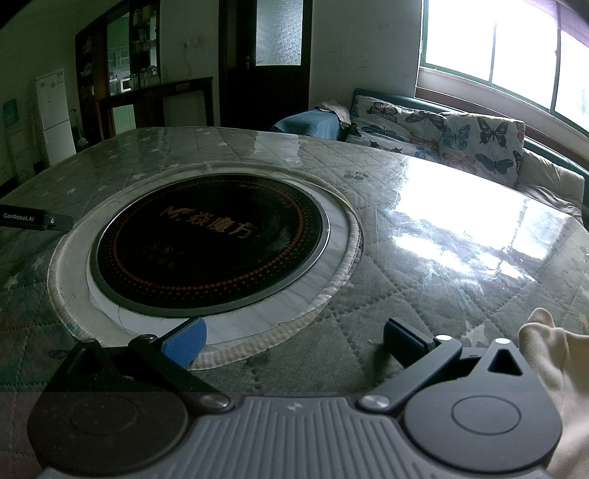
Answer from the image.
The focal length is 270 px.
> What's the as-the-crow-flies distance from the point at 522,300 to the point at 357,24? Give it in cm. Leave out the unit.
197.3
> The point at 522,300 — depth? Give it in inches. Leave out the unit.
6.7
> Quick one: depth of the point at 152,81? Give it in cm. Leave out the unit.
198.0
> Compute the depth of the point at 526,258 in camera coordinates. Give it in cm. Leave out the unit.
21.5
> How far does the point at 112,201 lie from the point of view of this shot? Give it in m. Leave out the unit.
0.281
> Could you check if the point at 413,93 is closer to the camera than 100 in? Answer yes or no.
Yes
